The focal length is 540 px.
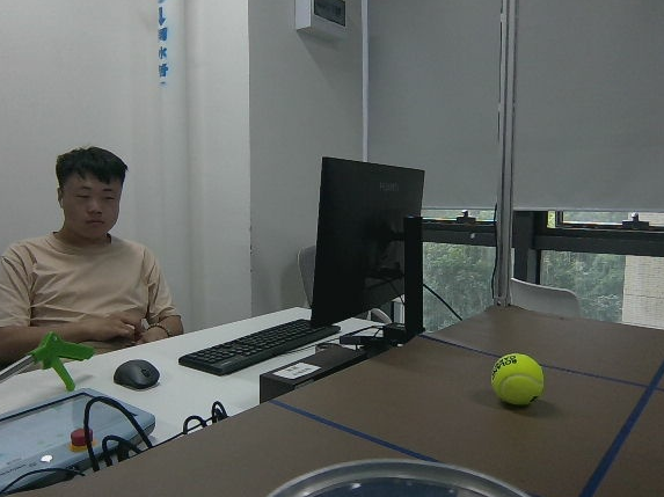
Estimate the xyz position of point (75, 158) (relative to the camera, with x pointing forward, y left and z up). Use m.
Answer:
(1.536, 0.730, 0.258)

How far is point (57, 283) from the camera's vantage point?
1.505 meters

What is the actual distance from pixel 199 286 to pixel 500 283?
5.055ft

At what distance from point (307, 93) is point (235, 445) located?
6.993 feet

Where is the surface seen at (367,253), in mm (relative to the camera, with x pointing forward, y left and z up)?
(1125, -75, -10)

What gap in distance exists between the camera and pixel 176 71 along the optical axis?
2344mm

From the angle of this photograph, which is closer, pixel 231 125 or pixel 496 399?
pixel 496 399

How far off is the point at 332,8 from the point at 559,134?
119.8cm

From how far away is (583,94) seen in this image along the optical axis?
2.296 meters

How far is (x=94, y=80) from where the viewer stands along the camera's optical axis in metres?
2.234

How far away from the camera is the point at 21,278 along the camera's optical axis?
146.5 centimetres

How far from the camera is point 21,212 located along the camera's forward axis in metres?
2.056

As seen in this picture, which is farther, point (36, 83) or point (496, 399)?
point (36, 83)

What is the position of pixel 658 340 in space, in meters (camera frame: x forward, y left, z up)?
(1.046, -0.638, -0.179)

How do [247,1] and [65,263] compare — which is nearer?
[65,263]

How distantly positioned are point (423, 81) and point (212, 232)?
1.285 metres

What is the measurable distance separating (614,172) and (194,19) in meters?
1.924

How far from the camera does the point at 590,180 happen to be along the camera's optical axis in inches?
91.04

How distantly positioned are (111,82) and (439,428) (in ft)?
7.072

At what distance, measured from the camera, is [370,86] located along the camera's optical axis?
285.9cm

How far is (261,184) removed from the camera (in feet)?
7.597

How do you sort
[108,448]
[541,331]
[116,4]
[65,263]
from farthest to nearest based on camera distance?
1. [116,4]
2. [65,263]
3. [541,331]
4. [108,448]

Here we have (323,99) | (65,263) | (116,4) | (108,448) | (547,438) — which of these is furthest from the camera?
(323,99)
